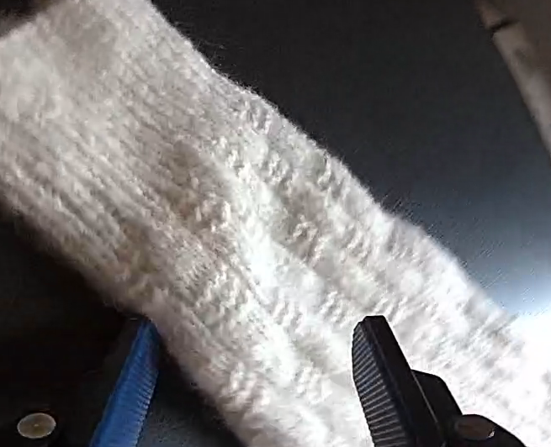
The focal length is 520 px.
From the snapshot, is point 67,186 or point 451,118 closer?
point 67,186

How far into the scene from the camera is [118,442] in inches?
3.42

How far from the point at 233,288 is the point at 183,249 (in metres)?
0.02

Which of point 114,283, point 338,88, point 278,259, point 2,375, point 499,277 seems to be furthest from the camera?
point 499,277

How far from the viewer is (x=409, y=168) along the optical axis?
0.24m

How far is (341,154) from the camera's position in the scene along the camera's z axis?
212 millimetres

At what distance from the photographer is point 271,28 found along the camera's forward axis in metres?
0.21

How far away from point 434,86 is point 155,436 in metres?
0.25

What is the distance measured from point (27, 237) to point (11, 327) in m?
0.02

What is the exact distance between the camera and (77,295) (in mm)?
125

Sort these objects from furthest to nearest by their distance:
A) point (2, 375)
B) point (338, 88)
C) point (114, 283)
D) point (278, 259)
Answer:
point (338, 88), point (278, 259), point (114, 283), point (2, 375)

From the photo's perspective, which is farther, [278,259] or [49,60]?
[278,259]

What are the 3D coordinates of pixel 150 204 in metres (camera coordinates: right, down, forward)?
(-0.034, -0.005, 0.138)

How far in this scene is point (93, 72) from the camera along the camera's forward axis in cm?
13.8

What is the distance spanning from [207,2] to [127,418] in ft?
0.51

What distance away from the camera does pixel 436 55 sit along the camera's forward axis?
12.26 inches

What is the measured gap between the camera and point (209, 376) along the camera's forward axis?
0.14 meters

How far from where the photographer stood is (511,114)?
0.37 meters

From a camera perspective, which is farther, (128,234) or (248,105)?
(248,105)

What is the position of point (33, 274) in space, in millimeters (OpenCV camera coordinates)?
(-60, 13, 118)

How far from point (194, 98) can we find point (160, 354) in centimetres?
7.9

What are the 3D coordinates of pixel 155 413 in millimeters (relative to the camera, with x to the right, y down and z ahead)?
(-32, 51, 130)
